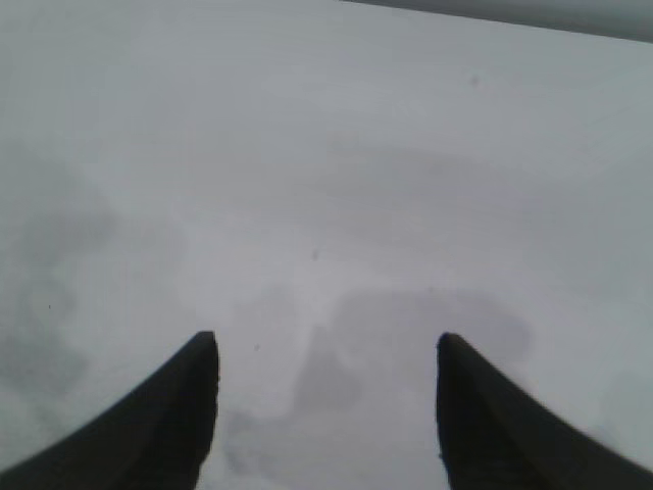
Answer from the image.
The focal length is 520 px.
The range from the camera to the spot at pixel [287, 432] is 0.234 metres.
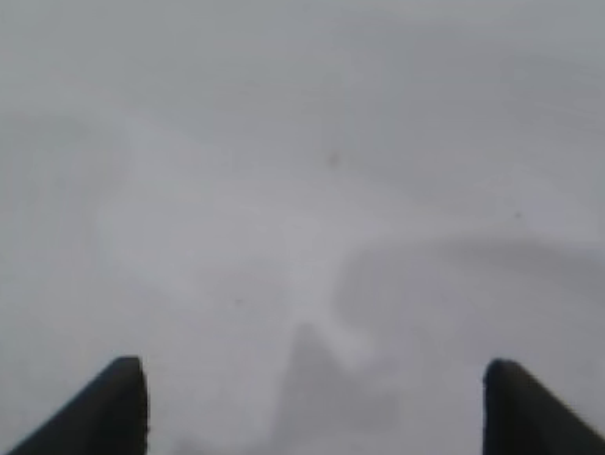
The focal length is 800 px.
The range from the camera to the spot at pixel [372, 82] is 0.251 metres.
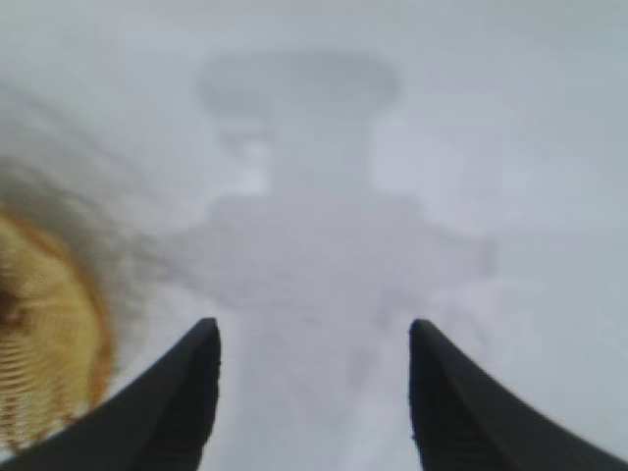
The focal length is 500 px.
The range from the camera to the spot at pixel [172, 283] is 0.232 metres.
